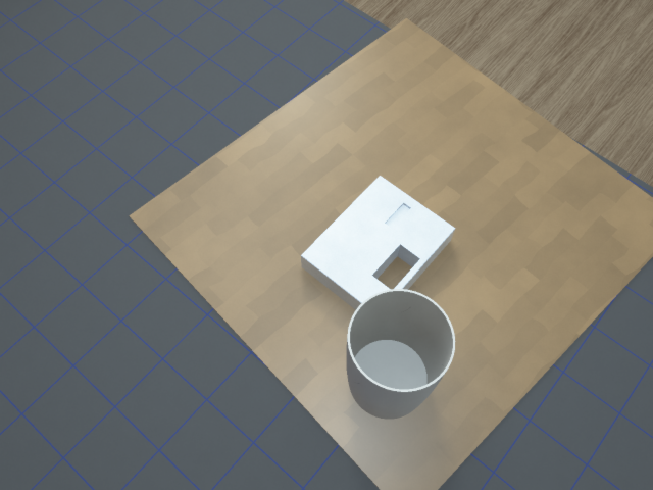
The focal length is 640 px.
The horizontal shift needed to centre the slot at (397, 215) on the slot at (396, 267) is 4.9 cm.
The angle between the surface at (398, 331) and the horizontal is 86°.
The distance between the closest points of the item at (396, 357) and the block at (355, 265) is 1.2 cm.
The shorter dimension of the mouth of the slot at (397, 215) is 0.8 cm.
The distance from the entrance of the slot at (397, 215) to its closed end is 0.3 cm.
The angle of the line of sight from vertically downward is 28°.
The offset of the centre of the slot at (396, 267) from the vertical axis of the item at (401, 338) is 8.9 cm.
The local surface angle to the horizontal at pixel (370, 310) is 89°.
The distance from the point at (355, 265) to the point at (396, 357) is 8.1 cm.
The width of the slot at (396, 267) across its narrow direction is 2.1 cm.
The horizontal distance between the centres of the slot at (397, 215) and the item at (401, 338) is 13.8 cm.
